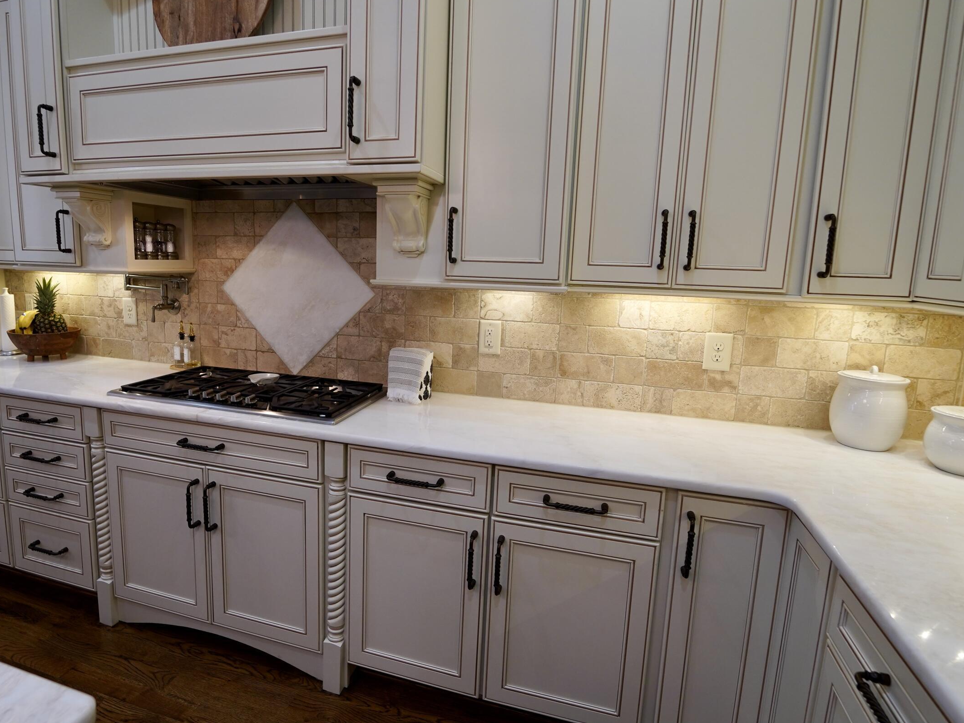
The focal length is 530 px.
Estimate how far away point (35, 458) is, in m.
2.07
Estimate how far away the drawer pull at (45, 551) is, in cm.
213.5
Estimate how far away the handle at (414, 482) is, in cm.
162.7
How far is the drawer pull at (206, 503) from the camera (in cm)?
186.4
